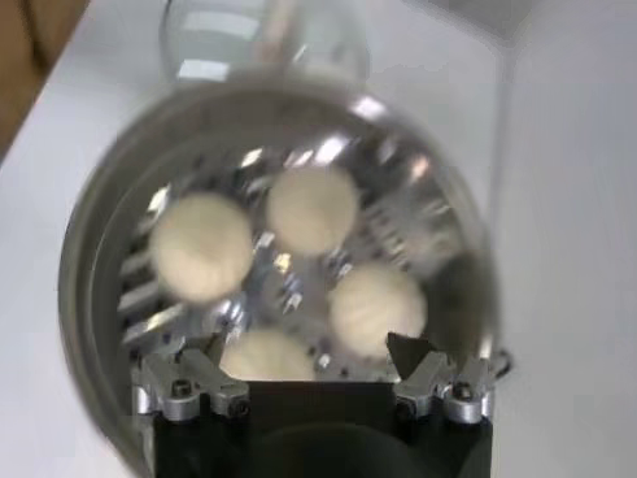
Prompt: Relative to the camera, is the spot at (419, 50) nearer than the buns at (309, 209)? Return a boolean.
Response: False

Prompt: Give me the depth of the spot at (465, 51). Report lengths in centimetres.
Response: Around 71.8 cm

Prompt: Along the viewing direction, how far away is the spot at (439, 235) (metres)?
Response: Around 0.355 m

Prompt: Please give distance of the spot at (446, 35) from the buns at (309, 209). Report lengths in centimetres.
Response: Around 53.4 cm

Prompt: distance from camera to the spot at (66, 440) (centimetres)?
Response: Around 38.0 cm

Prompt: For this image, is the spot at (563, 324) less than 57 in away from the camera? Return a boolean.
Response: True

